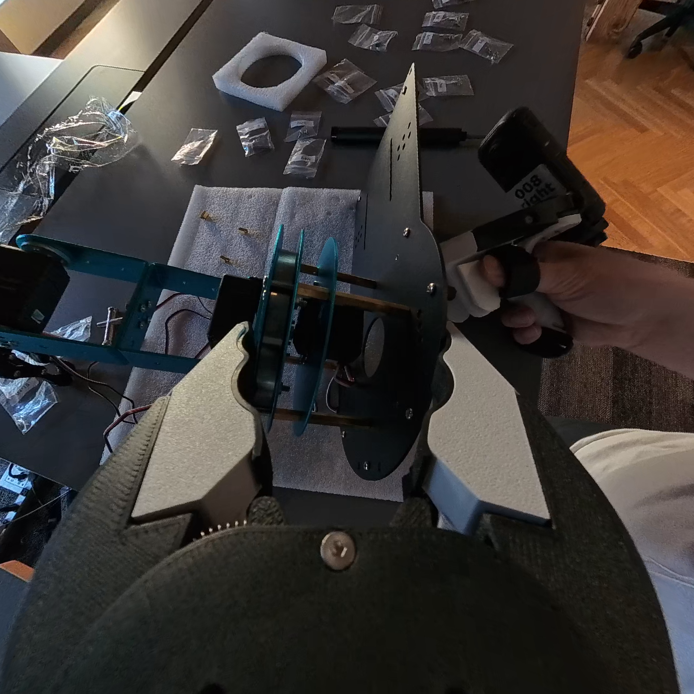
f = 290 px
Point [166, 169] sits 37.0cm from the camera.
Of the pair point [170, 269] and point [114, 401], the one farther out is point [114, 401].
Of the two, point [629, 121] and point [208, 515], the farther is point [629, 121].
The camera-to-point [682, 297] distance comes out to 18.1cm.
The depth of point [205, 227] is 33.2cm.
